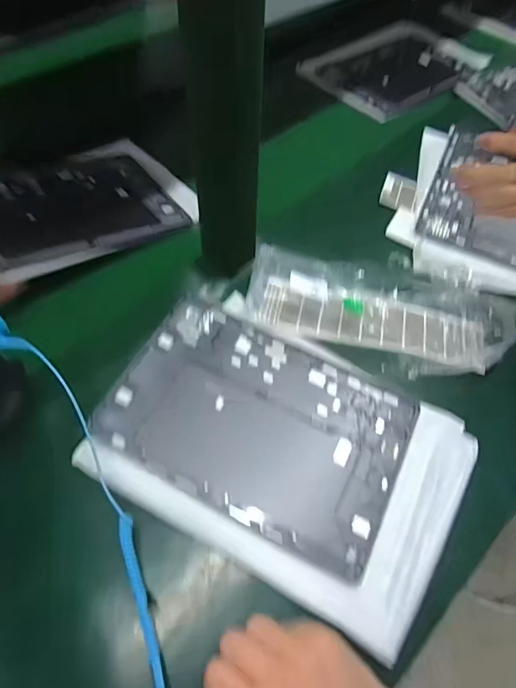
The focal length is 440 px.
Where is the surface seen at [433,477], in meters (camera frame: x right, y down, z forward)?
(0.150, 0.114, 0.379)

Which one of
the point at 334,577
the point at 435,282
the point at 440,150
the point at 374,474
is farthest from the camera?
the point at 440,150

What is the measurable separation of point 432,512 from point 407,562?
4.7 cm

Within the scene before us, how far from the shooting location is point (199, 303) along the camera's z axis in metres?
0.456

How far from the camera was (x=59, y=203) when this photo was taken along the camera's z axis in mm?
519

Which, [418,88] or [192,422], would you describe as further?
[418,88]

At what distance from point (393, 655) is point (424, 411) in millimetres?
193

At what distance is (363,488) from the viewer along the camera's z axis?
0.374 metres

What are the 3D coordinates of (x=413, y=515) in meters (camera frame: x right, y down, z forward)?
(0.127, 0.140, 0.363)

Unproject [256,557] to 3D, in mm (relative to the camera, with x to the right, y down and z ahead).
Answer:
(-1, 165, 343)

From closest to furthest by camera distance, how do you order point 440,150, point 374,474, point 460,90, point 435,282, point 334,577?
point 334,577 < point 374,474 < point 435,282 < point 440,150 < point 460,90

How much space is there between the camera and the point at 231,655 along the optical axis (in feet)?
0.948

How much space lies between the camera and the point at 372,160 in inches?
25.20

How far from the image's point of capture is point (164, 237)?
0.517 m

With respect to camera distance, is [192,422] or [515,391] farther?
[515,391]

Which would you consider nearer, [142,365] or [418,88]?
[142,365]

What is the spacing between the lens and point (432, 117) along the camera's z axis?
0.686m

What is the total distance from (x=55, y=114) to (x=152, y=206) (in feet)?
1.254

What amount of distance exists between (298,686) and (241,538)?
101 mm

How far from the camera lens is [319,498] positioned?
36.9cm

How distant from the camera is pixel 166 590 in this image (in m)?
0.366

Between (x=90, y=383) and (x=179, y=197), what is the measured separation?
272 millimetres

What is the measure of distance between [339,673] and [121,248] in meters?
0.432
